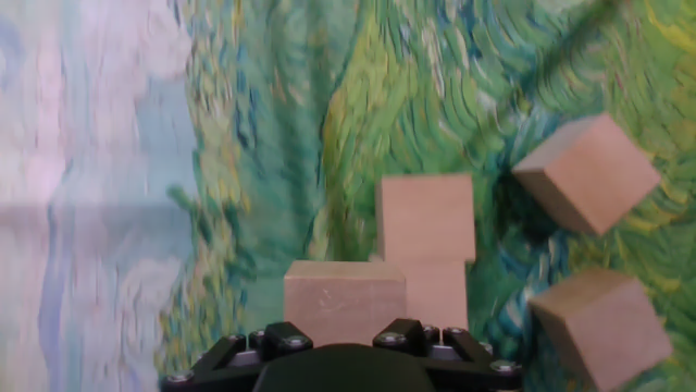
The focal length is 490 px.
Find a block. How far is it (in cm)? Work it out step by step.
Location: (588, 174)
Endpoints: (547, 211), (629, 138)
Size in the image = √((629 − 547)² + (211 − 138)²) = 110 px
True size ≈ 7.5 cm
Depth = focal length × true size ÷ size in the image = 490 × 7.5 ÷ 110 = 33.4 cm
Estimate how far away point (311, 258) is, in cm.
37.3
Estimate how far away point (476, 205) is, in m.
0.380
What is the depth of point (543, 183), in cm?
34.1
